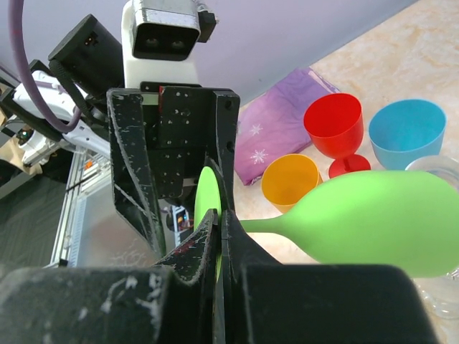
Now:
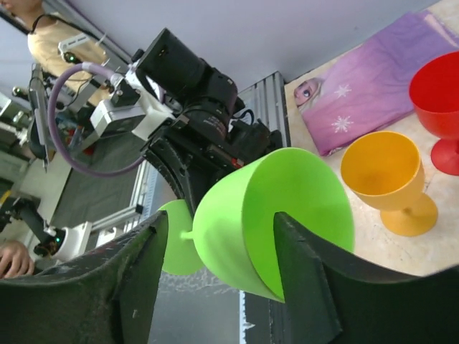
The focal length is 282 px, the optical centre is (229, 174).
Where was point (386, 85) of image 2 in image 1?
[288, 123]
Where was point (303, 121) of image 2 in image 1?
hidden
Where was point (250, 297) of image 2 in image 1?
hidden
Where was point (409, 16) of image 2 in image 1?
[297, 71]
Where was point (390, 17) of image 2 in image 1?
[284, 72]
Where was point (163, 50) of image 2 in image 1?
moved
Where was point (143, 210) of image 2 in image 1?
[68, 264]
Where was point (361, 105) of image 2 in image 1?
[272, 140]
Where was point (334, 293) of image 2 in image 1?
on the gripper
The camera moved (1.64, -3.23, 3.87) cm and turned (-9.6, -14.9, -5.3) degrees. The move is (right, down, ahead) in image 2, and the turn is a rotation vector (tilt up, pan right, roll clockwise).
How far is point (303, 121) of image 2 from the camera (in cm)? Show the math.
Match in image 1: hidden, so can't triangulate
Depth by eye ~ 63.6 cm
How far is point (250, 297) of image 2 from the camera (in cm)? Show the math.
Match in image 1: hidden, so can't triangulate
Depth by eye ~ 51.7 cm
